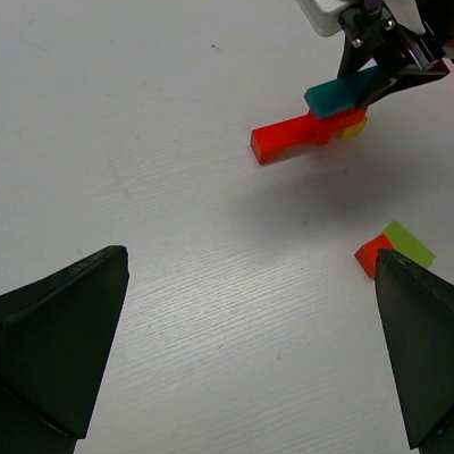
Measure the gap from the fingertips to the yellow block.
326 millimeters.
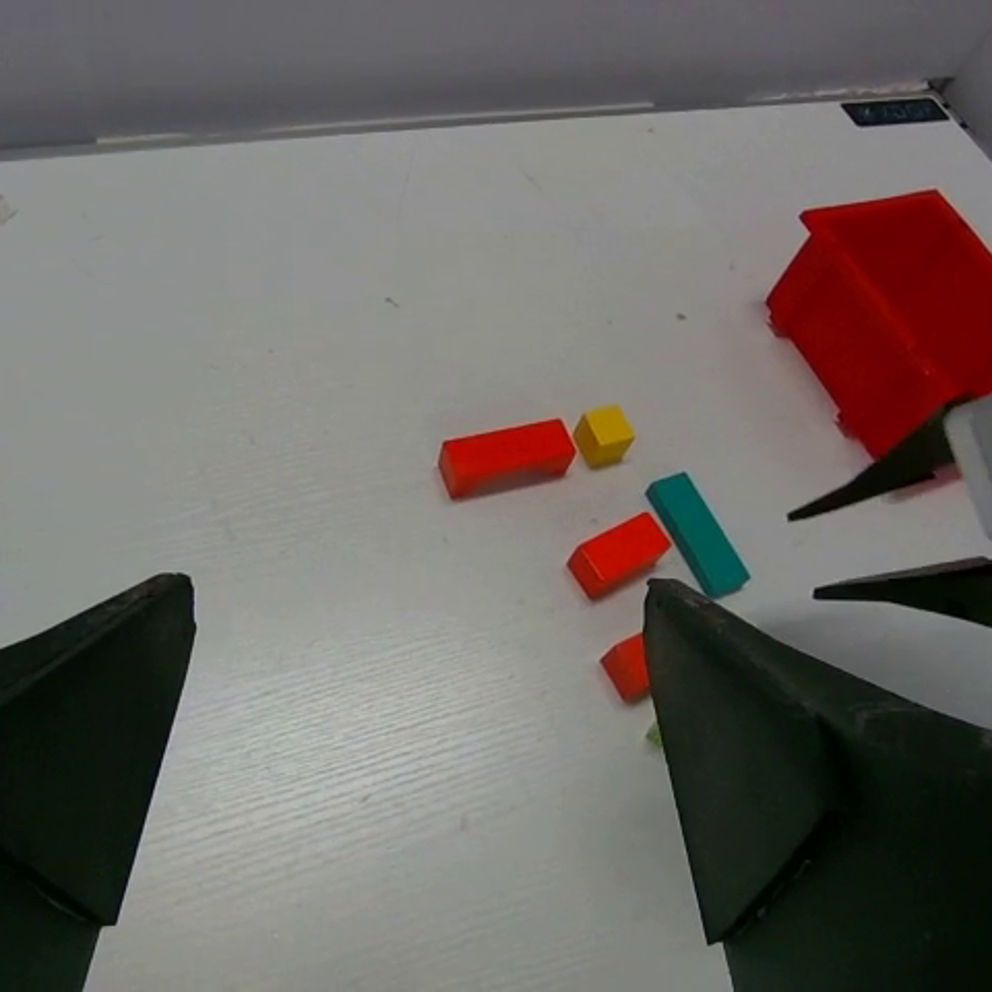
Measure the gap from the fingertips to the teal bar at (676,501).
363 millimeters.
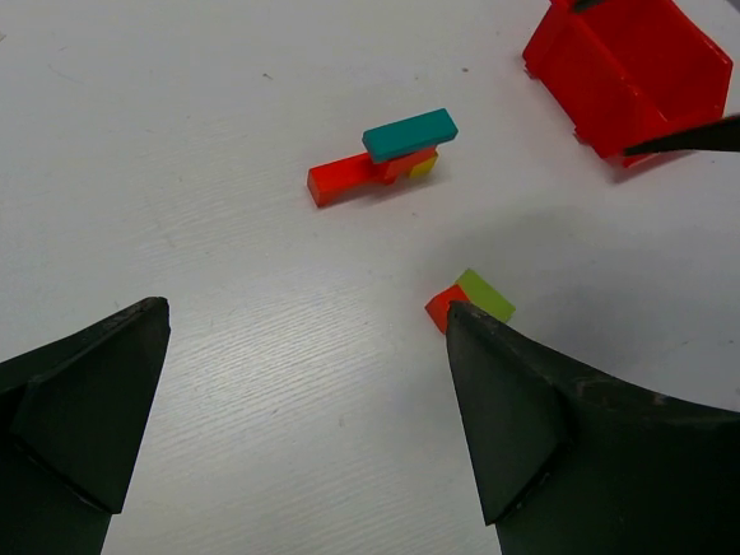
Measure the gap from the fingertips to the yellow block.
327 millimeters.
